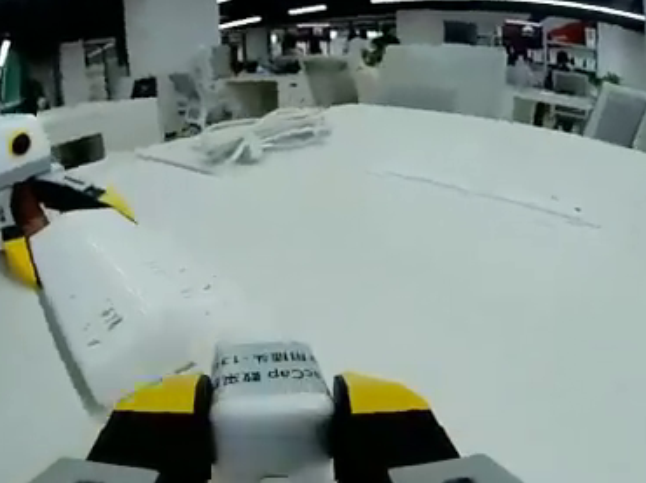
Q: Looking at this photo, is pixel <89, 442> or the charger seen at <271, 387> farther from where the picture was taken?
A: pixel <89, 442>
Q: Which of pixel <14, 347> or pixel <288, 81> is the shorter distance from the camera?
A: pixel <14, 347>
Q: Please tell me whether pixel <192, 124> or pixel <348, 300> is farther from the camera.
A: pixel <192, 124>
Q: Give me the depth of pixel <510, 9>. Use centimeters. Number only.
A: 424.4
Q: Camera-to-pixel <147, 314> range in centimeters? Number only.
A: 16.8
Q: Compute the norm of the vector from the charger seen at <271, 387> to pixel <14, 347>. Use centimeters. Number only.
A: 18.9
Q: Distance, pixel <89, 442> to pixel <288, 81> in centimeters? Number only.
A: 315.4
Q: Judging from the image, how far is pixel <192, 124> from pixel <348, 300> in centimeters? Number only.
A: 351.2
